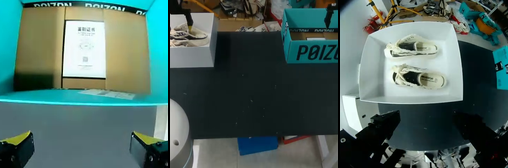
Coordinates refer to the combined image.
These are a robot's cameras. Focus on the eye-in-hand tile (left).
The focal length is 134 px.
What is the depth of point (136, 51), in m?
0.35
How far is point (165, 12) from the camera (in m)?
0.24
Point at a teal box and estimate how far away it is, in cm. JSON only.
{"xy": [1, 33], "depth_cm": 25.0}
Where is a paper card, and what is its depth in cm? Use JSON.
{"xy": [84, 49], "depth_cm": 34.9}
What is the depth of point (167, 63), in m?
0.27
